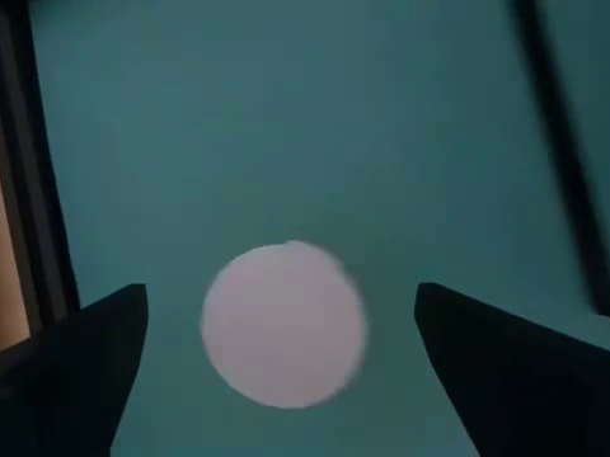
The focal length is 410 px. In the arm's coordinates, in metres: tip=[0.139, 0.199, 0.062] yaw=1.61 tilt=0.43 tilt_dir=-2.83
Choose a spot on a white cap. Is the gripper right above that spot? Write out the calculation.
White cap: pixel (284, 323)
Going straight down, the gripper lands at: (284, 303)
Offset right in the picture ≈ 0.000 m
Offset up in the picture ≈ -0.004 m
Picture right, in the arm's axes = (cos(yaw), sin(yaw)) = (cos(1.61), sin(1.61)) = (-0.039, 0.999)
Picture up, in the arm's axes = (-sin(yaw), cos(yaw)) = (-0.999, -0.039)
Move = offset right × picture right + offset up × picture up = 0.000 × (-0.039, 0.999) + (-0.004) × (-0.999, -0.039) = (0.004, 0.000) m
New position = tip + move = (0.139, 0.199) + (0.004, 0.000) = (0.143, 0.199) m
Distance to move = √(0.004² + 0.000²) = 0.004 m
Lined up (within 0.02 m)? 0.004 < 0.02, so yes
